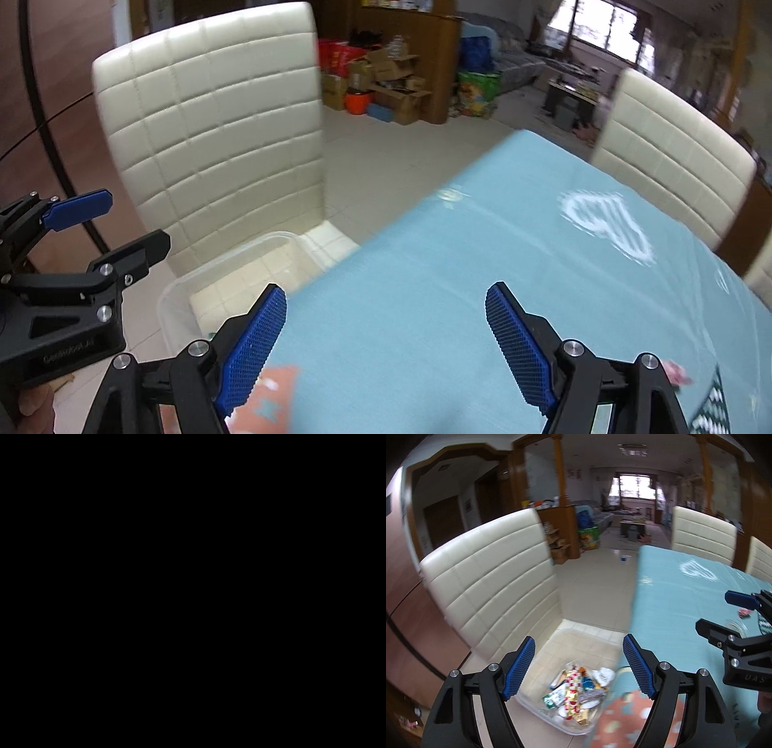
Does the cream padded chair at (487, 584) sit beyond the 10 centimetres mark from the camera? Yes
Estimate depth: the surface at (582, 617). (Unit: centimetres) Use a full sentence. The surface at (582, 617) appears at a camera distance of 133.7 centimetres.
From this vantage point, how far off is the surface at (464, 541) (centimetres)? Use a full sentence. The z-distance from the camera to the surface at (464, 541) is 25.4 centimetres.
In this image, which is closer: the surface at (668, 491) or the surface at (568, 640)? Use a full sentence. Of the two, the surface at (668, 491) and the surface at (568, 640), the one nearest the camera is the surface at (568, 640).
Which lies at a shorter distance from the camera: the surface at (495, 495) or the surface at (509, 657)? Use a full sentence. Looking at the surface at (495, 495) and the surface at (509, 657), what sits nearer the lens is the surface at (509, 657).
Checking: how far is the surface at (469, 504) from my camera right now (centimetres)? Use a full sentence. The camera sees the surface at (469, 504) at a depth of 221.1 centimetres.
